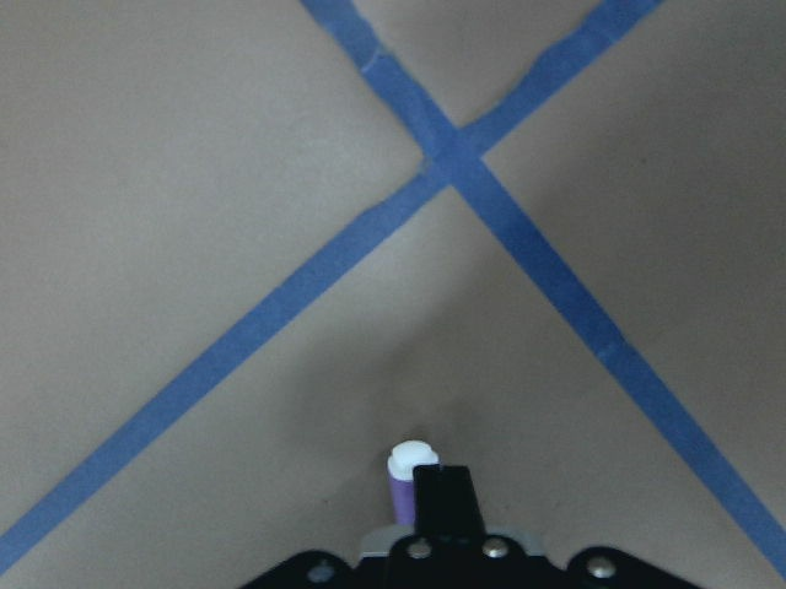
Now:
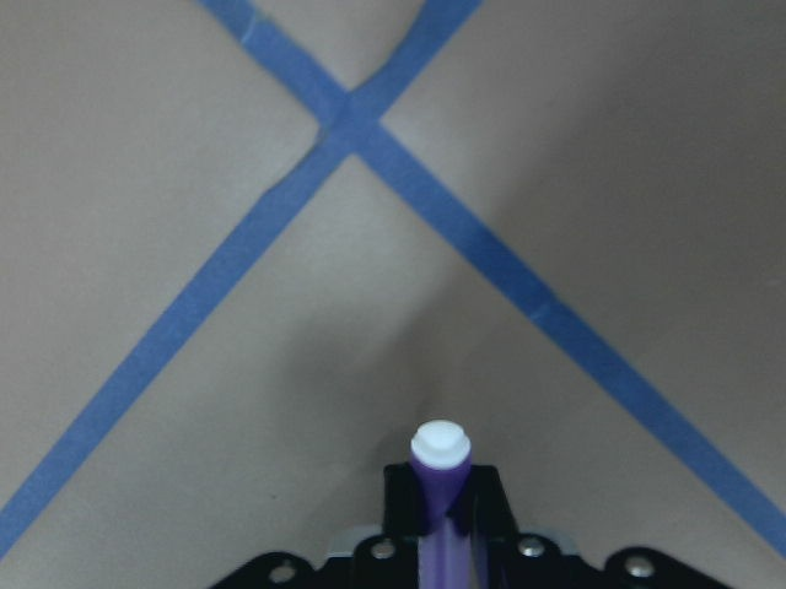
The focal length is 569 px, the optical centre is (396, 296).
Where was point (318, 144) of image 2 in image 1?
[420, 173]
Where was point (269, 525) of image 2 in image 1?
[315, 528]
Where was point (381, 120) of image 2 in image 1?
[483, 158]
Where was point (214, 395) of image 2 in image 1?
[282, 397]
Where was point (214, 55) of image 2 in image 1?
[335, 81]
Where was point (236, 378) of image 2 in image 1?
[306, 383]
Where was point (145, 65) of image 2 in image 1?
[268, 82]
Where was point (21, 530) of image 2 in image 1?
[69, 510]
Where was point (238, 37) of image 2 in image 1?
[359, 67]
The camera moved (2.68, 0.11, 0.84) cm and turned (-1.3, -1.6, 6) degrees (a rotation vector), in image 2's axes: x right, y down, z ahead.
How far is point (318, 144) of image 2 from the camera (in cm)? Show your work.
Match in image 1: (420, 173)
Lens distortion: small
Without the rotation = (420, 173) rotated by (1.3, 1.6, -6) degrees = (422, 157)
Shift in x = 422 − 318 = 104 px
Pixels from centre = 422 − 396 = 26 px
Depth = (focal length × move right − pixels from centre × move ahead) ÷ shift = (569 × 2.68 − 26 × 0.84) ÷ 104 = (1524.92 − 21.84) ÷ 104 = 1503.08 ÷ 104 = 14.5 cm
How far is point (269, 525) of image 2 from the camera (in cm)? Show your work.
Match in image 1: (315, 528)
Lens distortion: small
Without the rotation = (315, 528) rotated by (1.3, 1.6, -6) degrees = (355, 519)
Shift in x = 355 − 269 = 86 px
Pixels from centre = 355 − 396 = -41 px
Depth = (focal length × move right − pixels from centre × move ahead) ÷ shift = (569 × 2.68 − (-41) × 0.84) ÷ 86 = (1524.92 − (-34.44)) ÷ 86 = 1559.36 ÷ 86 = 18.1 cm
